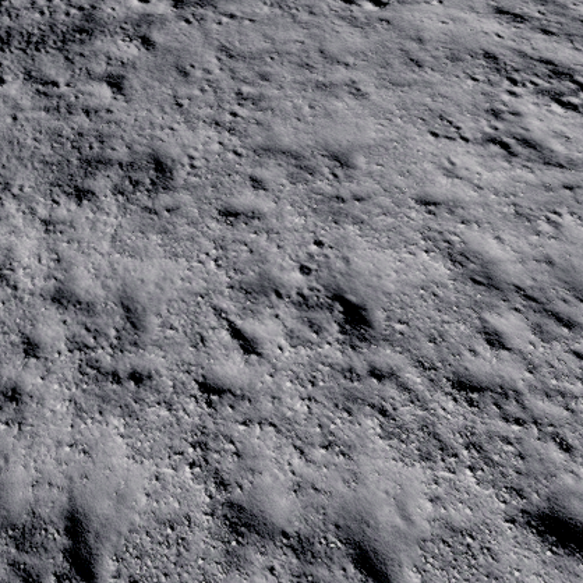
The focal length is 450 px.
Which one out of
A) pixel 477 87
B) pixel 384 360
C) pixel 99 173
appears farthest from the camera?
pixel 477 87

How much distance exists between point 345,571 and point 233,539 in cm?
157

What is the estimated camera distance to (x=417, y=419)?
271 inches

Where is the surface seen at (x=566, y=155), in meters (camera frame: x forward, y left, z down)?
(10.25, -5.71, -2.77)

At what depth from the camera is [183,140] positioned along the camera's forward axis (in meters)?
11.3

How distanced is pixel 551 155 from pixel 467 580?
340 inches

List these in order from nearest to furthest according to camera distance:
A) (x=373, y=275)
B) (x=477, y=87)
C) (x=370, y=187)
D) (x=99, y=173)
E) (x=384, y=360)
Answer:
(x=384, y=360) → (x=373, y=275) → (x=370, y=187) → (x=99, y=173) → (x=477, y=87)

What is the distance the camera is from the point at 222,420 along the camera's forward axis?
22.9 ft

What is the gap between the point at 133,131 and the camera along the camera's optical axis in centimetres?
1166

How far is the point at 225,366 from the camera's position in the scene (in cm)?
758

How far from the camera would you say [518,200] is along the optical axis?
9571 mm

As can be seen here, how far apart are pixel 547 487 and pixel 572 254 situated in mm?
4449

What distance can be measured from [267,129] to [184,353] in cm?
633

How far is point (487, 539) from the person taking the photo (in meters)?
5.85

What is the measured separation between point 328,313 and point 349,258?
4.38 feet

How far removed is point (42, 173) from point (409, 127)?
891 centimetres

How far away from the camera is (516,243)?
892 centimetres

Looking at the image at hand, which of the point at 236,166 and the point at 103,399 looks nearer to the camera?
the point at 103,399

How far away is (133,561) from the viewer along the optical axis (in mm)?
5761

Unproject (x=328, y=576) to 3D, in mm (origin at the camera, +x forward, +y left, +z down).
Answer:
(5614, -478, 3795)

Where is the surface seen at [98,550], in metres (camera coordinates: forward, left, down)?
(5.85, 2.78, 3.73)

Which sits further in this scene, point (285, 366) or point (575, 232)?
point (575, 232)

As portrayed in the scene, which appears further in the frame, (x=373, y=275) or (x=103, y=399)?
(x=373, y=275)
